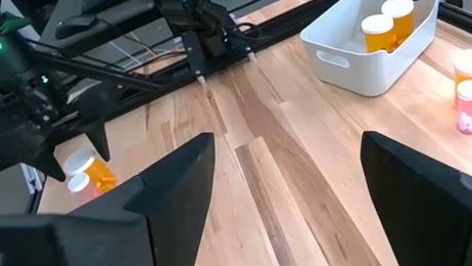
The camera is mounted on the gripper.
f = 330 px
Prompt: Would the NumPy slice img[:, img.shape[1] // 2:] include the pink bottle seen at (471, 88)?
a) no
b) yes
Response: b)

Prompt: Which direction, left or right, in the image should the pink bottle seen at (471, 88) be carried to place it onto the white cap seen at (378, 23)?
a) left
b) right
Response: a)

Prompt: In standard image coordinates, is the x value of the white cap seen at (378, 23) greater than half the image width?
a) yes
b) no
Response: a)

